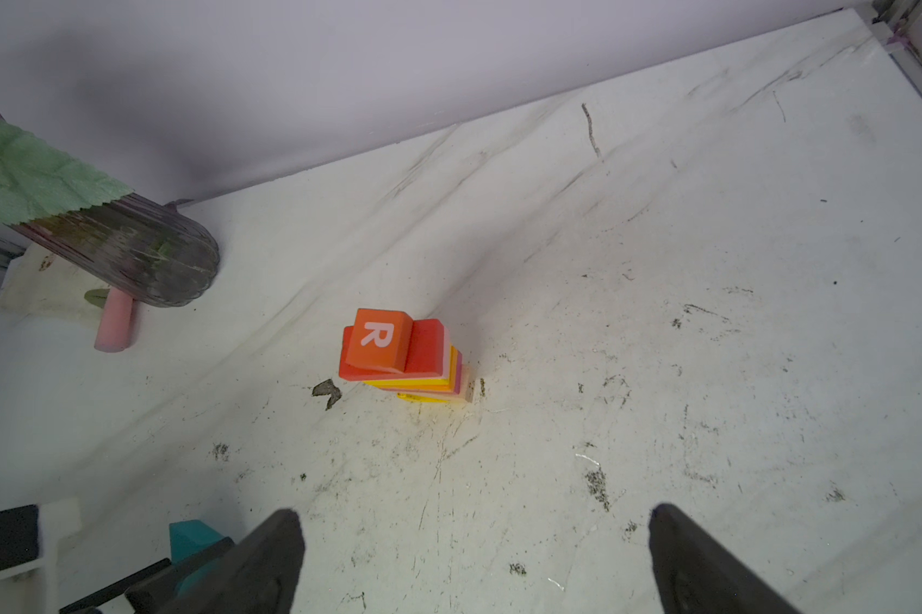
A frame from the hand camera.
Input: Which way is the teal triangle near x=192, y=539 from the fingertips, left or right, and how far in meters? No need to be exact.
Output: 0.23 m left
Input: What's the distance from my viewpoint to the teal triangle near x=192, y=539 in meters? No need to be exact.
Output: 0.31 m
Input: What's the image-vertical offset of the teal triangle near x=192, y=539 from the gripper's line in the wrist camera in meters? No need to be exact.
Output: 0.21 m down
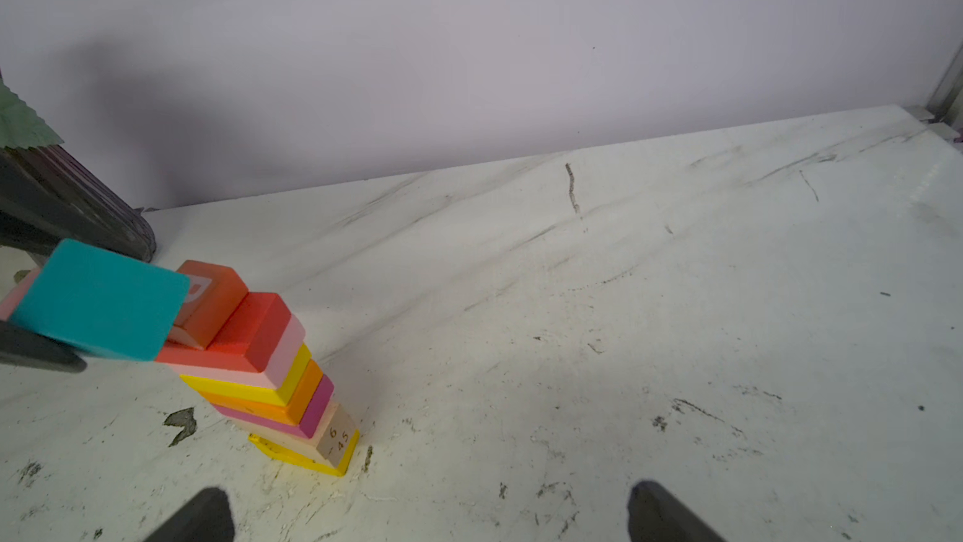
Input: Which way is the tower near x=279, y=382 from the fingertips, left or right, and how far in meters? No need to be exact.
Output: 0.06 m left
Input: What's the distance from my viewpoint to the tower near x=279, y=382 in meters? No need to be exact.
Output: 0.18 m
